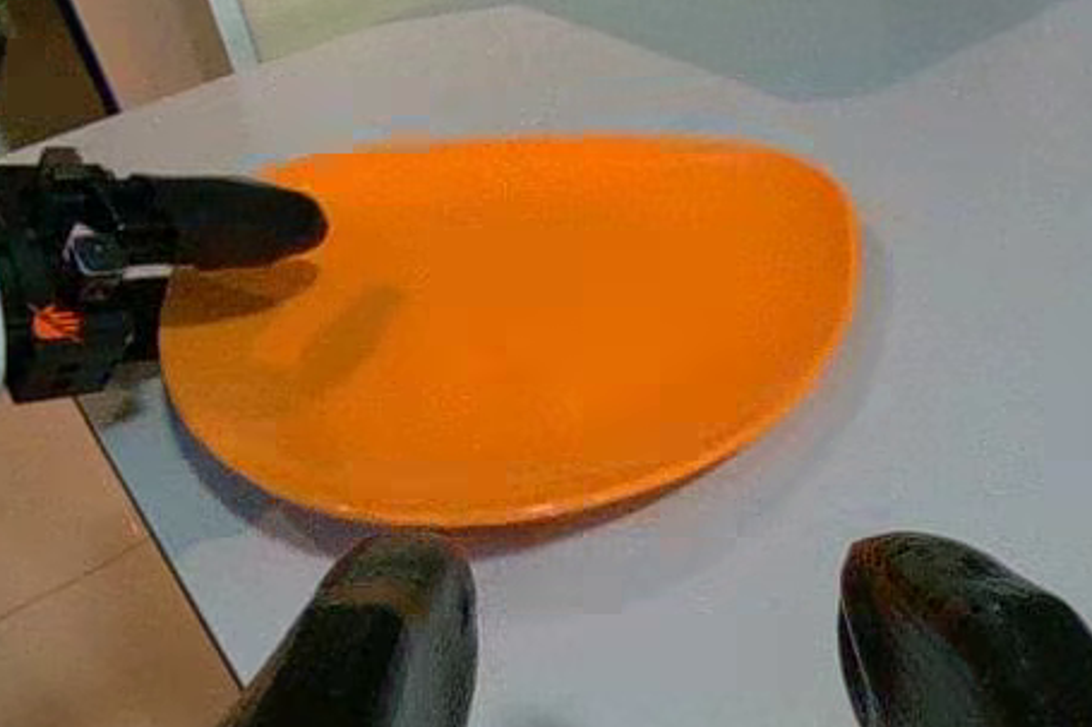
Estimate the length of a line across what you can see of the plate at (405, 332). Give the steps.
Real size ≈ 20.6 cm
Endpoints: (162, 332), (843, 332)
Size in pixels = 843 − 162 = 681 px
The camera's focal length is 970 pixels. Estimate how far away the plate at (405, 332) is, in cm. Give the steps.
Depth = focal length × real size / size in pixels = 970 × 20.6 / 681 = 29.3 cm
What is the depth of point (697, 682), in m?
0.21
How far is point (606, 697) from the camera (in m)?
0.21
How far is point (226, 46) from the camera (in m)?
0.58
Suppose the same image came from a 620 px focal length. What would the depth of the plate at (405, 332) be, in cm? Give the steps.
Depth = focal length × real size / size in pixels = 620 × 20.6 / 681 = 18.8 cm
